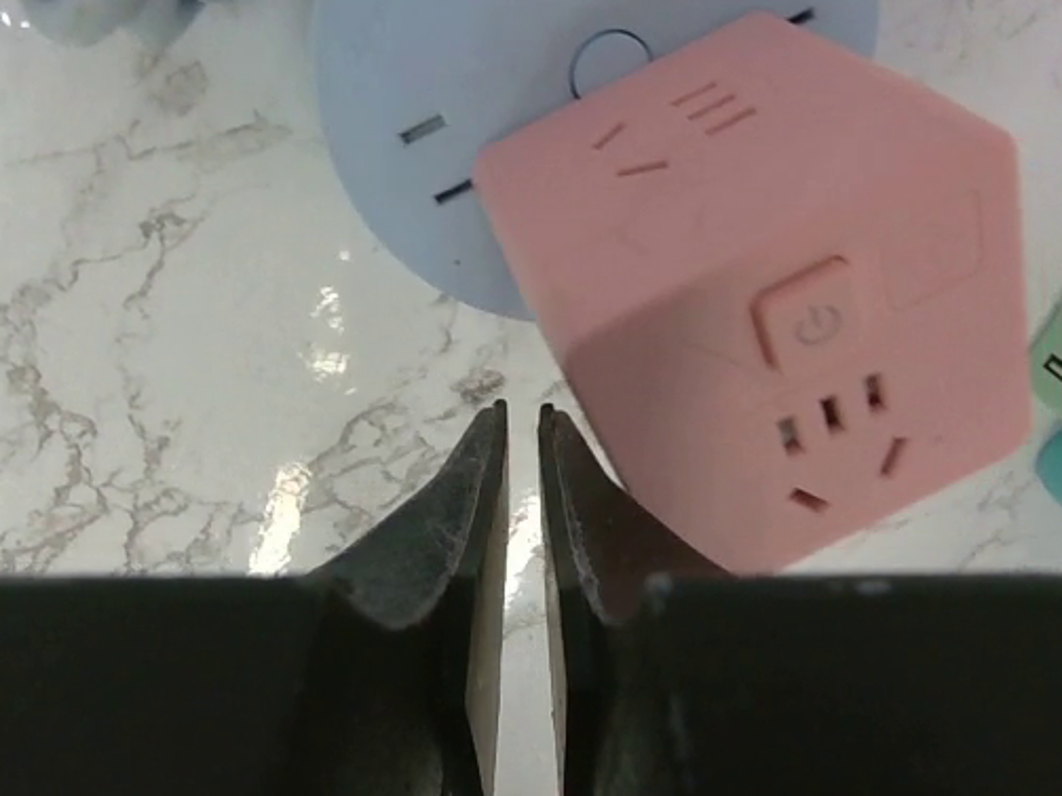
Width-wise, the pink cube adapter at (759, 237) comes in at 5.7 centimeters.
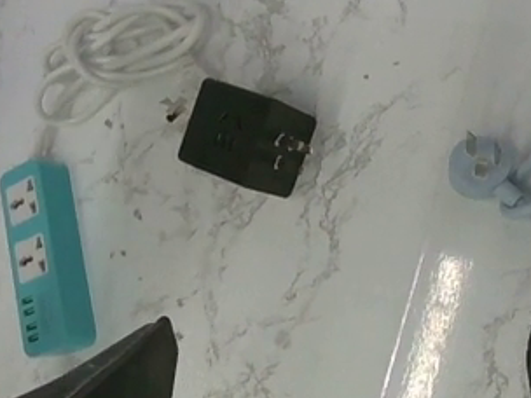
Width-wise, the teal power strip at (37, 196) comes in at 5.6 centimeters.
